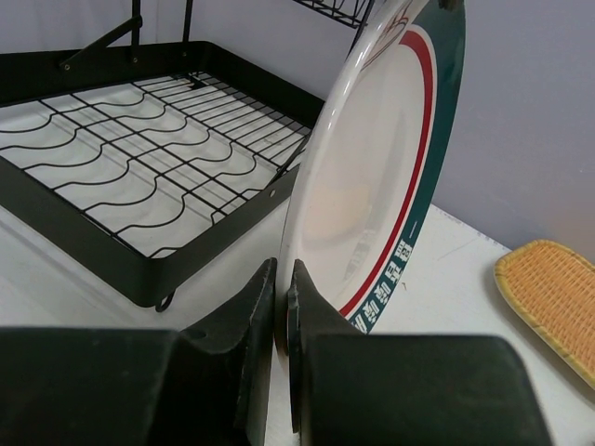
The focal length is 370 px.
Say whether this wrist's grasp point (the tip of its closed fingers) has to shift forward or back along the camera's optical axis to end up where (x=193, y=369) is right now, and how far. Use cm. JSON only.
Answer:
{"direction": "back", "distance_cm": 10.4}

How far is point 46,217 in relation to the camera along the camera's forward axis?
251 millimetres

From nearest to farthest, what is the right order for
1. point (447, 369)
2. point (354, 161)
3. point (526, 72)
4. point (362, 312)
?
point (447, 369) < point (354, 161) < point (362, 312) < point (526, 72)

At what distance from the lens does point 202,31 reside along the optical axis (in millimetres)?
580

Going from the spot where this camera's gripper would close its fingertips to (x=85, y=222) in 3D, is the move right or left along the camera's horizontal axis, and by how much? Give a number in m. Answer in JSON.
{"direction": "left", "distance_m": 0.130}

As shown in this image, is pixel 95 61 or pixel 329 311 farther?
pixel 95 61

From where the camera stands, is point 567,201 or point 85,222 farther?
point 567,201

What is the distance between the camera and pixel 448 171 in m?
0.513

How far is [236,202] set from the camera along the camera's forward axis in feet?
1.265

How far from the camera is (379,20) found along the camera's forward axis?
11.1 centimetres

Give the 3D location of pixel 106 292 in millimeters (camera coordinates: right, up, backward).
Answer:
(-147, -49, -278)

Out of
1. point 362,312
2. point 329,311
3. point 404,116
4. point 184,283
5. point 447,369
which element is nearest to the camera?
point 447,369

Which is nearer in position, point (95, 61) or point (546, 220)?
point (95, 61)

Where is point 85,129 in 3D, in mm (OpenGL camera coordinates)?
(-223, 104, -380)

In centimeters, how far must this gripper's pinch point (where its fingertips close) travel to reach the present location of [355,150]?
7.8

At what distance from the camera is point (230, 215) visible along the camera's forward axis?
28.4 cm

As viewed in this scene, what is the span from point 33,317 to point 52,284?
1.10 inches

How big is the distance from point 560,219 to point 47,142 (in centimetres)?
60.5

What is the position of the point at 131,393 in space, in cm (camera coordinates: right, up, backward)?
(-1.6, -1.6, -3.6)

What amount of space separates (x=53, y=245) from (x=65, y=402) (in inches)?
12.50

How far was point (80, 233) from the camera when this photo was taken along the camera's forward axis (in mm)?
240

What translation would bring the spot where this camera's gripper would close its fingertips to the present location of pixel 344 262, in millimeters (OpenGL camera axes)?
(34, -4, -69)

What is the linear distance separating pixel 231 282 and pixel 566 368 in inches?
13.58

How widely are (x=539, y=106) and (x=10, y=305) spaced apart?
552mm

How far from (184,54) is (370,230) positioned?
46.1 cm

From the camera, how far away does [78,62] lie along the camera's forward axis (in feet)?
1.336

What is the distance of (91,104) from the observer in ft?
1.375
